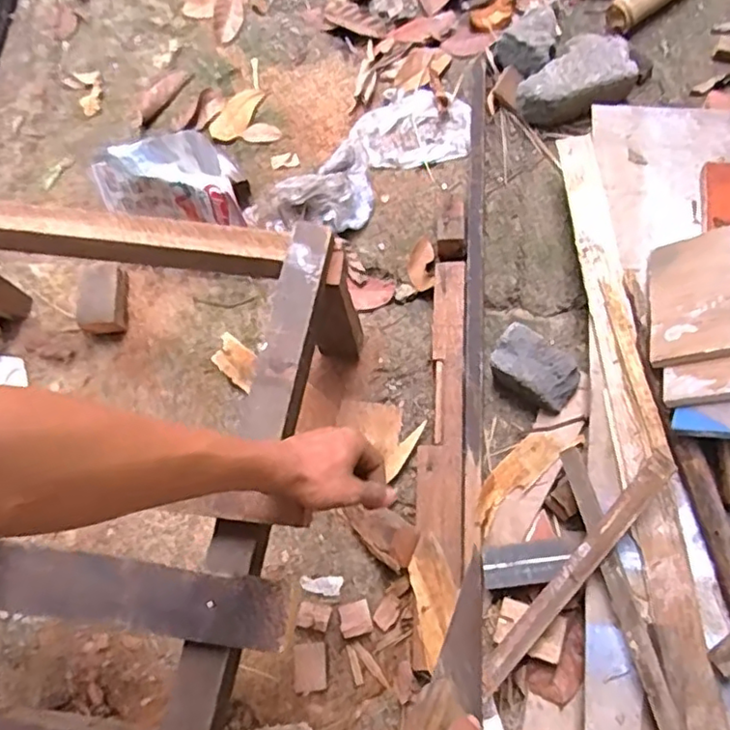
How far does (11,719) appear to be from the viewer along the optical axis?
0.538 metres

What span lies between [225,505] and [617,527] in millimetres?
455

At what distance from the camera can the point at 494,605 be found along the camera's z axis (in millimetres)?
796

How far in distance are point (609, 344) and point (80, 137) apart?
939 mm

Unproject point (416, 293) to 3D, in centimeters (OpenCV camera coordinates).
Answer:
(8.2, -11.0, 96.9)

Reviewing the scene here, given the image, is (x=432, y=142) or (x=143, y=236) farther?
(x=432, y=142)

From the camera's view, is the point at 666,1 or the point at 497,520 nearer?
the point at 497,520

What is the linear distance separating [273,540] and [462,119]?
0.735 m

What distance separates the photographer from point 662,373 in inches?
30.15

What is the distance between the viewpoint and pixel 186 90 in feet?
3.696

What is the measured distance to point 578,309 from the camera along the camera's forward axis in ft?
3.046

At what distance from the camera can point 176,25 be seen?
3.841 ft

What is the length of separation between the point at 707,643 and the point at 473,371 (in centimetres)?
44.5

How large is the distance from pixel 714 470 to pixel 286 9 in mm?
1060

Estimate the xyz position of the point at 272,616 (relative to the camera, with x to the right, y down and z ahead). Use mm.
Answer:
(-80, 221, 543)

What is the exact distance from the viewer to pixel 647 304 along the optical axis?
0.813m

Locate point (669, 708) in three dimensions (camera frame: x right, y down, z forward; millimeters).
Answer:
(334, 377, 642)

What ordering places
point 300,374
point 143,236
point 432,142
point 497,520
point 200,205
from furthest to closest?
point 432,142, point 200,205, point 497,520, point 143,236, point 300,374

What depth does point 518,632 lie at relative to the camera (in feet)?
2.379

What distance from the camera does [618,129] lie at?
94.0 centimetres

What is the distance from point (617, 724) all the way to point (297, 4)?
4.102ft

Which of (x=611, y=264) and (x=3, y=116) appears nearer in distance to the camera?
(x=611, y=264)

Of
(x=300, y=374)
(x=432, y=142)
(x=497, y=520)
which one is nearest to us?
(x=300, y=374)
